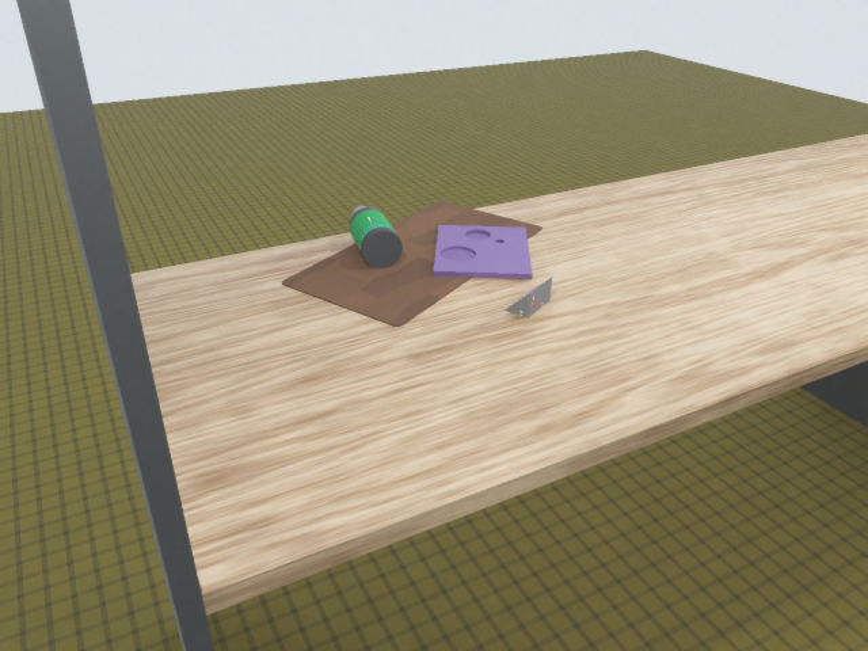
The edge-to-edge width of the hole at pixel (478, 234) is 4 cm.
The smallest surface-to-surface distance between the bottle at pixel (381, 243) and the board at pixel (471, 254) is 5 cm.
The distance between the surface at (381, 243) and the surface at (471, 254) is 14 cm.
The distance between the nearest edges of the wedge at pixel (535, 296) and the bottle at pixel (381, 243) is 18 cm.
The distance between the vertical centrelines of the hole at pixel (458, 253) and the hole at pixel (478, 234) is 8 cm.
